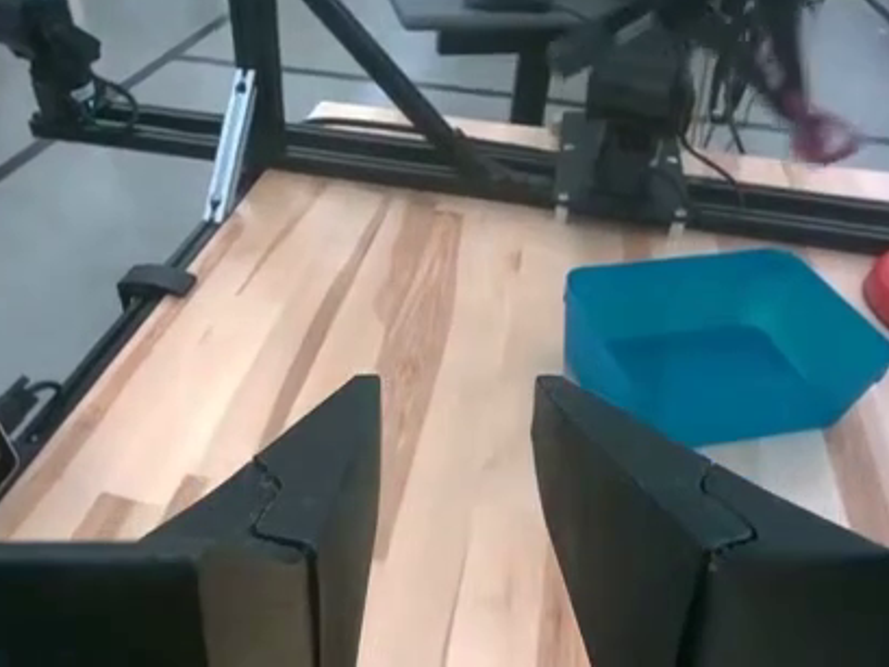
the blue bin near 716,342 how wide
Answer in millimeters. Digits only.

197

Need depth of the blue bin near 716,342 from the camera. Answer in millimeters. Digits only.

539

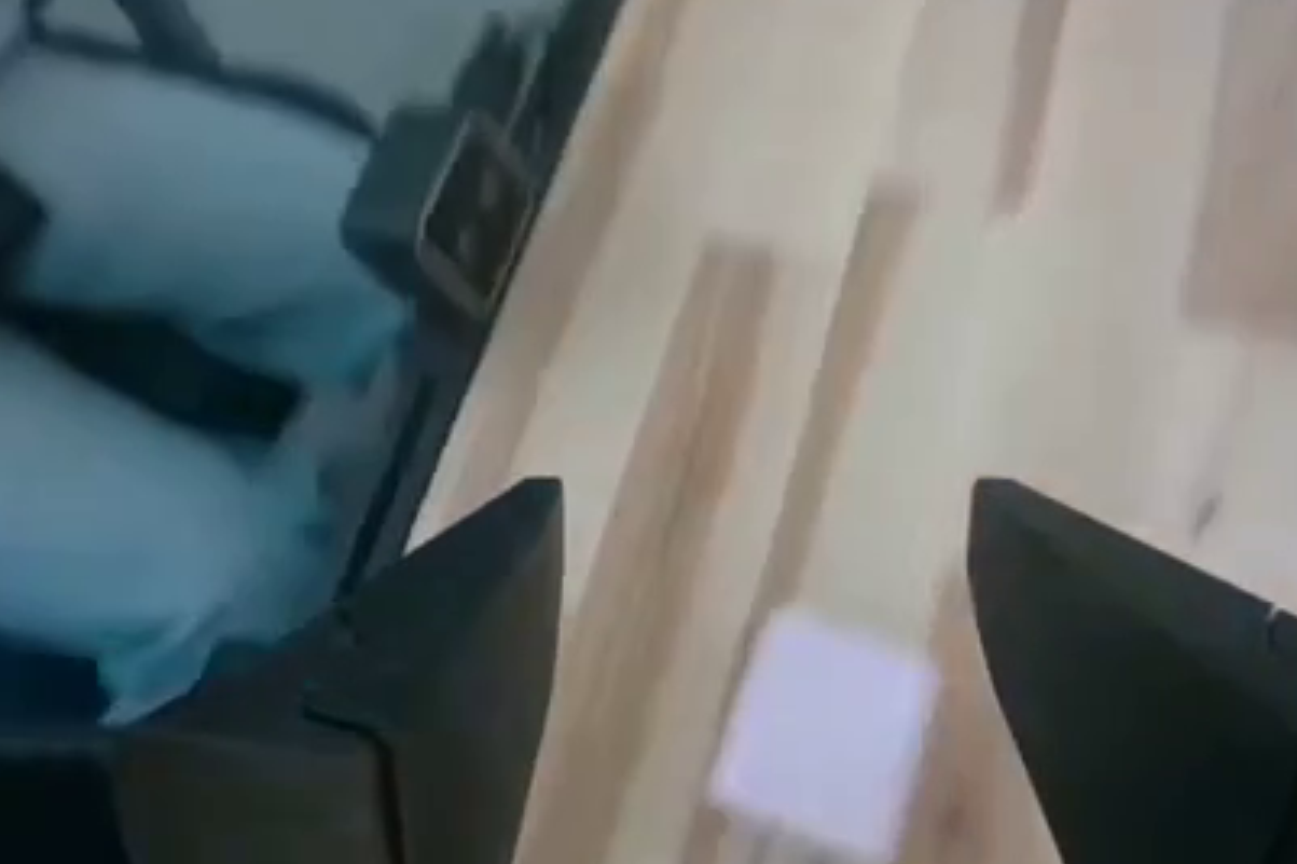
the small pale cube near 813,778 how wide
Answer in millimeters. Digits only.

40

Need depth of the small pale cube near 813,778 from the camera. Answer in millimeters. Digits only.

222

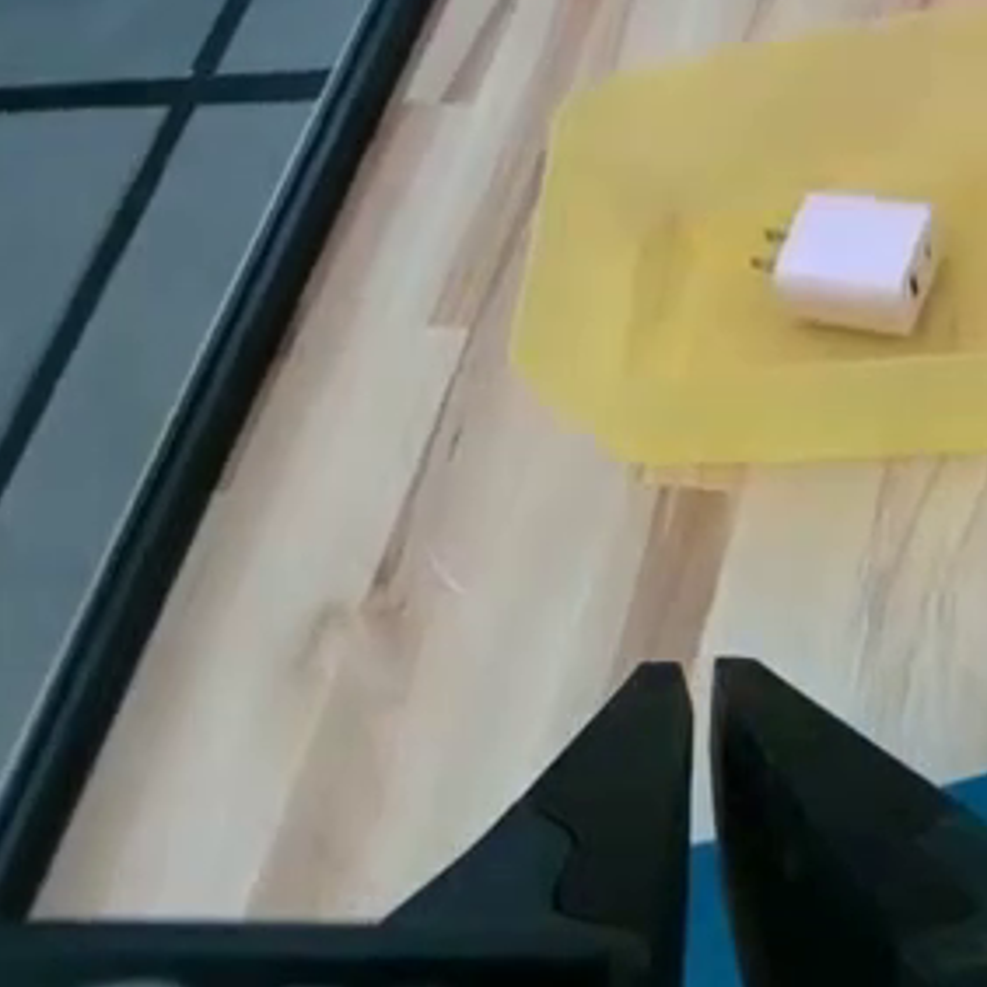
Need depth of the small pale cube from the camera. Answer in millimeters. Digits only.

370

